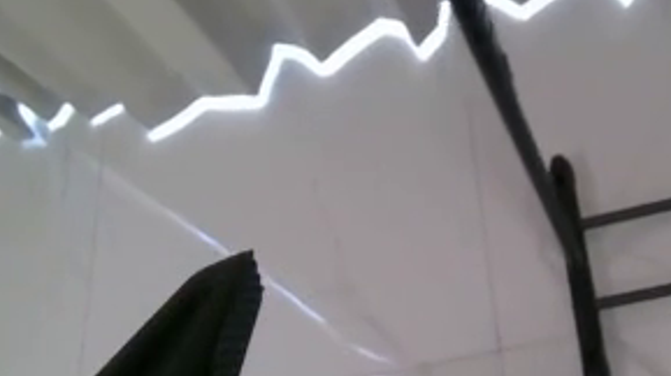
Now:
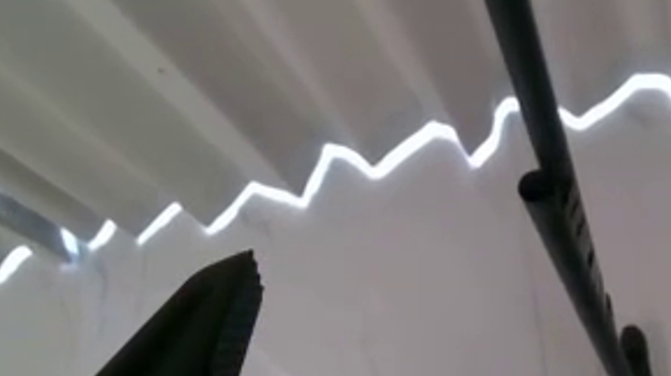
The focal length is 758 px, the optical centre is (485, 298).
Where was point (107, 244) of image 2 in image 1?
[67, 125]
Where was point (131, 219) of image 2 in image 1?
[87, 103]
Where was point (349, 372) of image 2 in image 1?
[299, 220]
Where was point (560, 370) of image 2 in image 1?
[494, 204]
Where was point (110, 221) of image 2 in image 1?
[67, 104]
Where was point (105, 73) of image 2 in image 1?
out of view
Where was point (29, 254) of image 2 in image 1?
out of view
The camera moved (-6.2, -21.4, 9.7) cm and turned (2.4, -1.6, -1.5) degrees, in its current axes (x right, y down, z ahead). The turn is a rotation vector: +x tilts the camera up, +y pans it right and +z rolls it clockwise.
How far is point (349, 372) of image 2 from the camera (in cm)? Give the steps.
In image 1: (299, 220)
Lens distortion: small
Without the rotation = (299, 220) rotated by (-2.4, 1.6, 1.5) degrees = (324, 248)
Disparity in y = 248 - 372 = -124 px
Pixels from centre = 248 - 298 = -50 px
Depth = (focal length × move down - pixels from centre × move ahead) / disparity = (758 × (-21.4) - (-50) × 9.7) / (-124) = (-16221.2 - (-485)) / (-124) = -15736.2 / (-124) = 126.9 cm
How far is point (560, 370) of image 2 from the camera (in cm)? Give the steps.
In image 1: (494, 204)
Lens distortion: small
Without the rotation = (494, 204) rotated by (-2.4, 1.6, 1.5) degrees = (517, 237)
Disparity in y = 237 - 370 = -133 px
Pixels from centre = 237 - 298 = -61 px
Depth = (focal length × move down - pixels from centre × move ahead) / disparity = (758 × (-21.4) - (-61) × 9.7) / (-133) = (-16221.2 - (-591.7)) / (-133) = -15629.5 / (-133) = 117.5 cm
